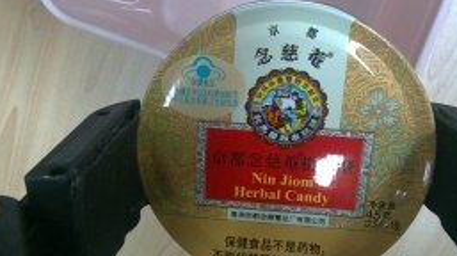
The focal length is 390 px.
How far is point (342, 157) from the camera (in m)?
0.08
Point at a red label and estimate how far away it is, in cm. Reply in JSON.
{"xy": [306, 175], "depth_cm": 8.6}
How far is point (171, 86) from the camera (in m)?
0.08
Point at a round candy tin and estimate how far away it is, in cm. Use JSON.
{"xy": [285, 132], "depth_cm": 8.4}
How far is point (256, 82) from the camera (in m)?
0.08
